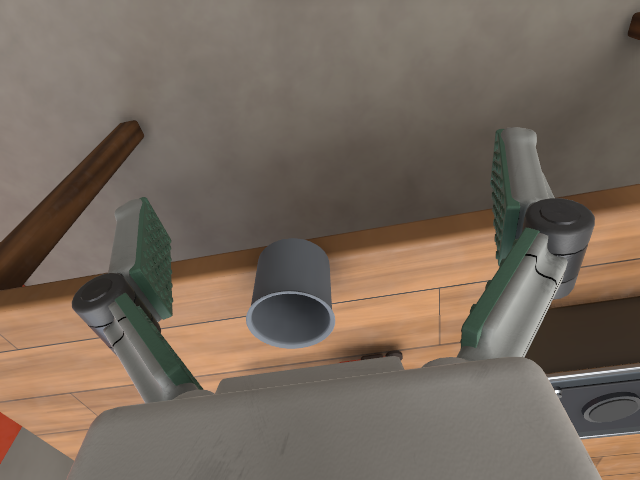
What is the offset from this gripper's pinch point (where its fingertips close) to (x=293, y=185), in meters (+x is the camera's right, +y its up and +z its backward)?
(-0.092, 0.170, -1.167)

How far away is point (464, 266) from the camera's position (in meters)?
0.481

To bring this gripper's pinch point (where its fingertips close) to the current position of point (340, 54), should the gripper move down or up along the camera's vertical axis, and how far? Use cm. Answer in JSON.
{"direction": "up", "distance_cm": 49.9}

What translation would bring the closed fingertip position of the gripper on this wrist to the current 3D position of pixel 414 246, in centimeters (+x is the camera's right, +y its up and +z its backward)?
(11.6, -2.9, -30.3)

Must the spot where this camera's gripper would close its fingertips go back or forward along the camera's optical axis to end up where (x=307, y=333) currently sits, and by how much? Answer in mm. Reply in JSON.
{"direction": "forward", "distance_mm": 285}

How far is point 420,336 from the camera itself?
57.1cm

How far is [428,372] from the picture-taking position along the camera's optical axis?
60 mm

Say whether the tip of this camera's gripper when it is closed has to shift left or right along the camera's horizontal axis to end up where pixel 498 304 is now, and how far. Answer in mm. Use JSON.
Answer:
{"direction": "right", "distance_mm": 40}

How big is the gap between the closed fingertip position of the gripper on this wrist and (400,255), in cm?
32.9

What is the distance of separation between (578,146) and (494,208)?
1.398m

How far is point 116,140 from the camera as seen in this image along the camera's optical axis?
104.8 cm

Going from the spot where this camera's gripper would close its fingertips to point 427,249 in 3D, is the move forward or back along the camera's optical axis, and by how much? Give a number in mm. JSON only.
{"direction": "forward", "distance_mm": 305}

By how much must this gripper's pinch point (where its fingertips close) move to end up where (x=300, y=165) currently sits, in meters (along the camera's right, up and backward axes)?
(-0.065, 0.230, -1.118)

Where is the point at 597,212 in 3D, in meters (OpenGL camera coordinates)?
(0.321, 0.032, -0.437)

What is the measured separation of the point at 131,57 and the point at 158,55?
7.6 centimetres

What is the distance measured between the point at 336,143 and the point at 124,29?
66.4cm

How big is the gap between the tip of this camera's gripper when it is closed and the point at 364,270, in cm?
33.6

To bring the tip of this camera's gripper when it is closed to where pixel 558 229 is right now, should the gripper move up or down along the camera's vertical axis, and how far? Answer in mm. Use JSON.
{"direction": "down", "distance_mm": 18}

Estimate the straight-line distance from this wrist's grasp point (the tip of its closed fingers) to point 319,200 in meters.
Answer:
1.214

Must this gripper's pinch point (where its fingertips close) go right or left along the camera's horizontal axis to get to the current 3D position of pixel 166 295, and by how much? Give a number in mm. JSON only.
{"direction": "left", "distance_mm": 54}
